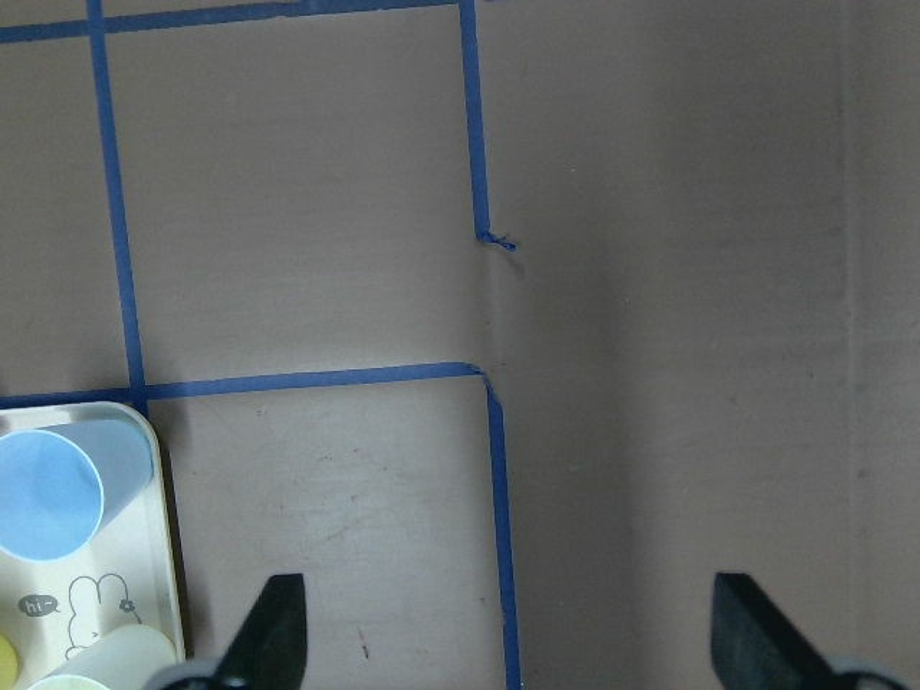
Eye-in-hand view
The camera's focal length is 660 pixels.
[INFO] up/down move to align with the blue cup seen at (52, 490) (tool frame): 6.3 centimetres down
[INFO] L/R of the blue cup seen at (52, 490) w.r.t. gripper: Left
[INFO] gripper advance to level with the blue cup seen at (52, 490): 26.4 centimetres
